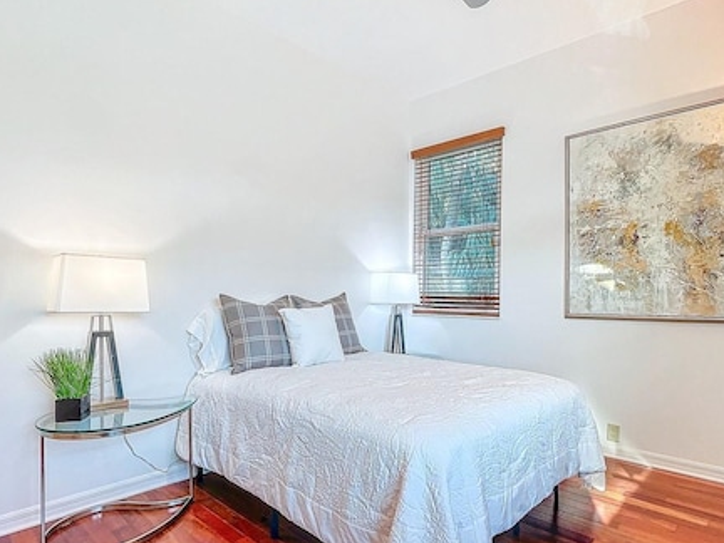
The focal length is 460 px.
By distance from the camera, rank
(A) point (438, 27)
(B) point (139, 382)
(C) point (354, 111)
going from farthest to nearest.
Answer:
(C) point (354, 111) > (A) point (438, 27) > (B) point (139, 382)

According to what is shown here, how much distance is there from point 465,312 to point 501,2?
2171 mm

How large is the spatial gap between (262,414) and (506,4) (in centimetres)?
272

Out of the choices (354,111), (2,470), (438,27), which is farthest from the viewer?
(354,111)

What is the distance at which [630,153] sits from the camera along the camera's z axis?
2.90m

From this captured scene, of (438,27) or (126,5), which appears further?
(438,27)

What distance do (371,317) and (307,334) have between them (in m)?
1.17

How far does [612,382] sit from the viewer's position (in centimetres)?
292

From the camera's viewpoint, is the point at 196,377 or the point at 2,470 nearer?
the point at 2,470

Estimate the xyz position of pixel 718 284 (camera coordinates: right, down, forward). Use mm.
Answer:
(2034, 74, 2545)

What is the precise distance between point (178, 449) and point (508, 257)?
259 centimetres

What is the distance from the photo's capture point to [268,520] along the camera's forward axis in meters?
2.21

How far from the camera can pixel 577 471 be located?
82.5 inches

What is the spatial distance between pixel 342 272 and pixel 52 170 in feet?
6.54

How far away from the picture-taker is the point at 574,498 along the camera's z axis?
2.39m

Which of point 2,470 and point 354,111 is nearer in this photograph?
point 2,470

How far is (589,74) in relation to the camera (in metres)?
3.11

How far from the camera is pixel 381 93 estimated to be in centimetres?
405

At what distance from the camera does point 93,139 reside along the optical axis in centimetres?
252

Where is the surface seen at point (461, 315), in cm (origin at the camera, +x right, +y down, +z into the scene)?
(83, 37, 378)

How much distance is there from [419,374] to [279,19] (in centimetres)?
244

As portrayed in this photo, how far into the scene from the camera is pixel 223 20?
303 centimetres

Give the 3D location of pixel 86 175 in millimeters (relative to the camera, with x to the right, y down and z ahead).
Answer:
(-1419, -494, 2487)
